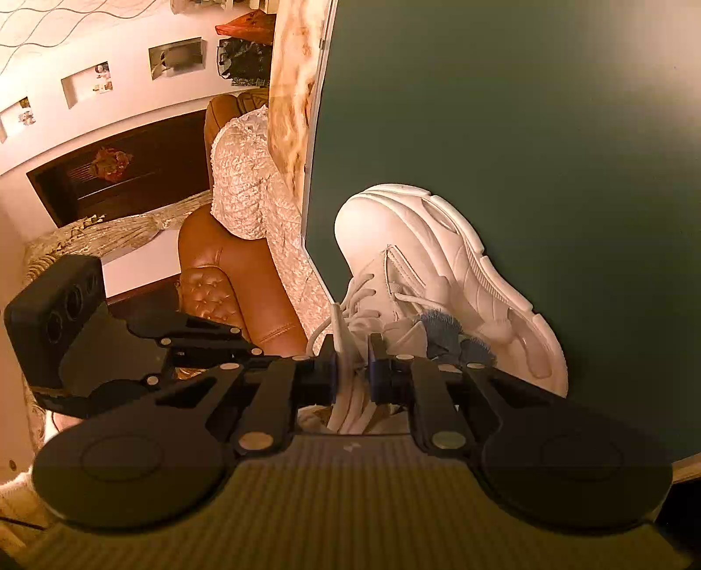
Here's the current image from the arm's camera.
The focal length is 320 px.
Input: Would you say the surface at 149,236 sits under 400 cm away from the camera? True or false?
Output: true
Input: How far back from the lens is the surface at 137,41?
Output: Depth: 129.1 cm.
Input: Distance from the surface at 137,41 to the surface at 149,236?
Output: I get 161.7 cm.
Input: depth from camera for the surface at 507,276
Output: Roughly 22.7 cm from the viewpoint.
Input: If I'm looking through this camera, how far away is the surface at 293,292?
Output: That's 137.4 cm.
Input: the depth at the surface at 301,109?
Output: The depth is 49.9 cm.
